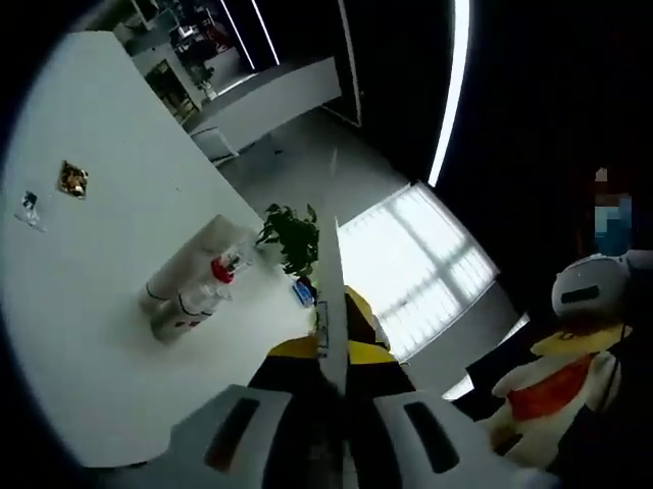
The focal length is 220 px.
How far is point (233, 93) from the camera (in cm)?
214.8
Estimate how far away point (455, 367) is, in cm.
180.1
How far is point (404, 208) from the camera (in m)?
2.70
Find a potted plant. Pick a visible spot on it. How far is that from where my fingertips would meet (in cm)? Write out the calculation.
Where the fingertips would meet: at (326, 327), depth ≈ 12.4 cm
Potted plant: at (291, 236), depth ≈ 97.2 cm
Forward = object depth − fingertip depth = 97.2 − 12.4 = 84.8 cm
Right of the fingertips ≈ -17.6 cm
Down from the fingertips ≈ -8.4 cm
Straight-line distance = √(forward² + right² + down²) = √(84.8² + (-17.6)² + (-8.4)²) = 87.0 cm
